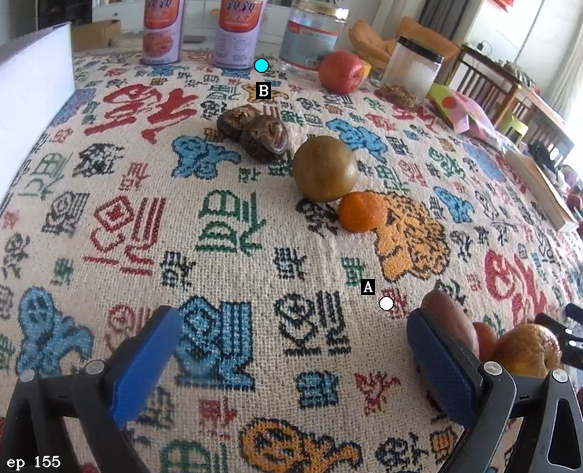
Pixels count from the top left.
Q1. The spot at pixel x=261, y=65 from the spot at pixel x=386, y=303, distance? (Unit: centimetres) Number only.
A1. 38.4

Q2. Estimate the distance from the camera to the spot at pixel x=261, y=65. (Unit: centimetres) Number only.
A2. 37.0

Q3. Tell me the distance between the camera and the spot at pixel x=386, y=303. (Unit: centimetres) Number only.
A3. 16.9

